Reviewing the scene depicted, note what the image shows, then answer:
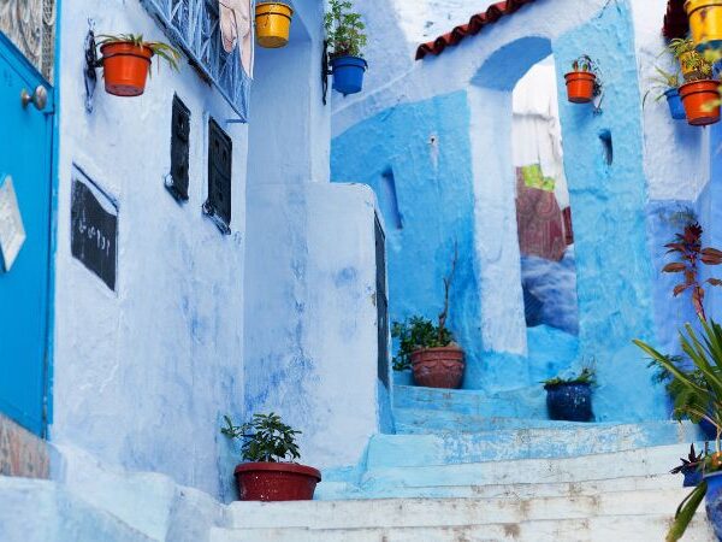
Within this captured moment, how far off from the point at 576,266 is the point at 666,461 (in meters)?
3.99

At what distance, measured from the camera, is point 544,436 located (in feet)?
30.3

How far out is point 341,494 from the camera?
8.97 m

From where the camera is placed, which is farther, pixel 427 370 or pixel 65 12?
pixel 427 370

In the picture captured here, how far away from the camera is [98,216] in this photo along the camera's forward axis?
6.69 metres

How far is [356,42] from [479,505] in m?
5.44

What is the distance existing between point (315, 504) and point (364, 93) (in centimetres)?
804

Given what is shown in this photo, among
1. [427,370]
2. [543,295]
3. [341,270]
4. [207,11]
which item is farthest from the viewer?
[543,295]

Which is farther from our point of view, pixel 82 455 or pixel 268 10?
pixel 268 10

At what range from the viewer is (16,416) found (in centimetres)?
561

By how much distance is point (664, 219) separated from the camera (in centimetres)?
1087

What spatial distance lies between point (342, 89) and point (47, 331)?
5806 millimetres

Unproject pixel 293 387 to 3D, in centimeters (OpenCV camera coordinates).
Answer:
(-48, 81, 990)

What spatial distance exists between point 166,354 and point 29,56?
2.14 metres

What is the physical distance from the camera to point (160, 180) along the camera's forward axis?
7695mm

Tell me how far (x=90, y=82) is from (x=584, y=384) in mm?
5819

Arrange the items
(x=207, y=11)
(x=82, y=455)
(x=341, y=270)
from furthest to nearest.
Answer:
(x=341, y=270)
(x=207, y=11)
(x=82, y=455)

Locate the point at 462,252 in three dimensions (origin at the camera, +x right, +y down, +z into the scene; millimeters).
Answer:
(948, -174, 13180)

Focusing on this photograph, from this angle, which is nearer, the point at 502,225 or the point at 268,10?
the point at 268,10

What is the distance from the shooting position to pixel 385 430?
33.3 feet

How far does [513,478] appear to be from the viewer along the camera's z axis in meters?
8.41

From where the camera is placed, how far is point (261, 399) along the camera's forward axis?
9.87 metres

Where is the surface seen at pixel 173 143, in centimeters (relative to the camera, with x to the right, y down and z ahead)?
(-106, -72, 801)
